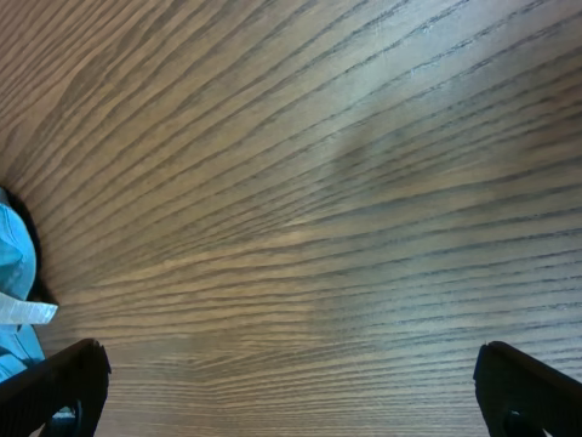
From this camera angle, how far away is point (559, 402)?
0.220ft

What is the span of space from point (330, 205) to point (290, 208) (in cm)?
2.1

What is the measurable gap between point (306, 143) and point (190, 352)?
17.5cm

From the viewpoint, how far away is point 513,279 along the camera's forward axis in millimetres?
161

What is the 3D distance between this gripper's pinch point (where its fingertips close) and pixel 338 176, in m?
0.100

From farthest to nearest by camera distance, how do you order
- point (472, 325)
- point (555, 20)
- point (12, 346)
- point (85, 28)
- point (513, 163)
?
1. point (12, 346)
2. point (85, 28)
3. point (472, 325)
4. point (513, 163)
5. point (555, 20)

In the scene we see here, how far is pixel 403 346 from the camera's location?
0.197m

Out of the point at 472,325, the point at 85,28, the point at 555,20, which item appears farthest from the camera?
the point at 85,28

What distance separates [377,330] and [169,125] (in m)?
0.151

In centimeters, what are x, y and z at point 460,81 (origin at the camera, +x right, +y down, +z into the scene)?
(6.2, -5.0, 14.3)

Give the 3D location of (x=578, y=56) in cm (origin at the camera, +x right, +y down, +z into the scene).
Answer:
(9.3, -5.3, 12.6)

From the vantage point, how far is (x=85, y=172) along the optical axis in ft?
0.816

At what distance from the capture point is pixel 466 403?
0.193 metres

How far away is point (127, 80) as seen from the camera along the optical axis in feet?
0.679

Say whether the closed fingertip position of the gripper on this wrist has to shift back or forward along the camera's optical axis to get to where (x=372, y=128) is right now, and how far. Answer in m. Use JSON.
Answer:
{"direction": "forward", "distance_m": 0.067}

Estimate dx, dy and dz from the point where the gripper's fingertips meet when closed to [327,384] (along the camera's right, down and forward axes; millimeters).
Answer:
(22, 62, 133)

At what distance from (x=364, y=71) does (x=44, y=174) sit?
0.229 m

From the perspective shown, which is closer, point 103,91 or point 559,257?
point 559,257

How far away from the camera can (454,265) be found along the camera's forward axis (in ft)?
0.557

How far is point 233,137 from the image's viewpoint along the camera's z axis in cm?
19.2

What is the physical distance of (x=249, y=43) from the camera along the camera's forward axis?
0.171m

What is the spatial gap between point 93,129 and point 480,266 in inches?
8.64

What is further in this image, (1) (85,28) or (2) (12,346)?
(2) (12,346)

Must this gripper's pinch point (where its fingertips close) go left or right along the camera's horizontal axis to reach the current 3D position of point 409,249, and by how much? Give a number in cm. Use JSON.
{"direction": "right", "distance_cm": 5.3}

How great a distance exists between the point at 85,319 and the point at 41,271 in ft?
0.174

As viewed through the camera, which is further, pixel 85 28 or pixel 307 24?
pixel 85 28

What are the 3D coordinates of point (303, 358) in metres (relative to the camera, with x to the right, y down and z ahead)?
(0.007, 0.081, 0.229)
